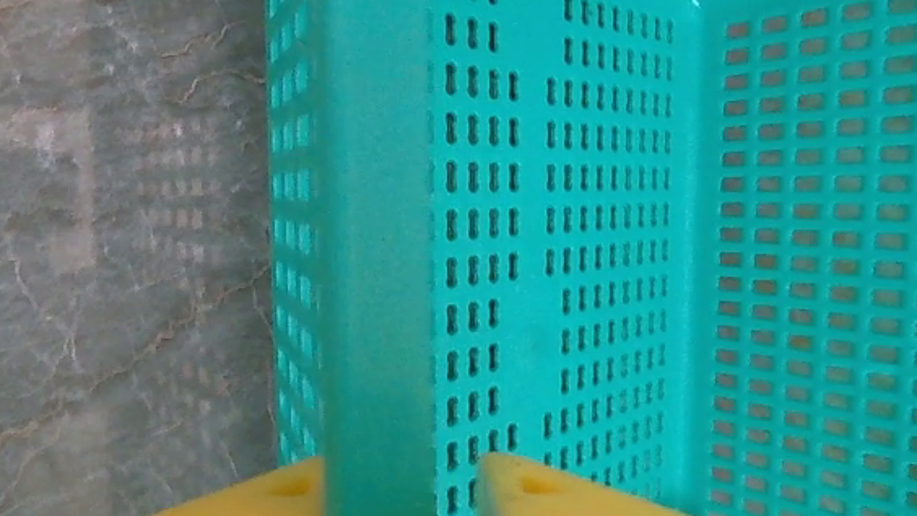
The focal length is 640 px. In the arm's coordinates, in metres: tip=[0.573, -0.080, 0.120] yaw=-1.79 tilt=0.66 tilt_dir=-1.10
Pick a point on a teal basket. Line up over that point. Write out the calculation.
Teal basket: at (600, 101)
Going straight down, the gripper lands at: (237, 355)
Error right in the image ~ 0.138 m
Error up in the image ~ 0.081 m
Image right, in the arm's axes = (cos(yaw), sin(yaw)) = (cos(-1.79), sin(-1.79)) = (-0.217, -0.976)
Image up, in the arm's axes = (-sin(yaw), cos(yaw)) = (0.976, -0.217)
Move = error right * image right + error up * image up = 0.138 * (-0.217, -0.976) + 0.081 * (0.976, -0.217) = (0.049, -0.152) m
Goal = tip + move = (0.573, -0.080) + (0.049, -0.152) = (0.622, -0.232) m
Distance to move = sqrt(0.049**2 + (-0.152)**2) = 0.160 m
Already lined up (within 0.02 m)? 0.160 >= 0.02, so no
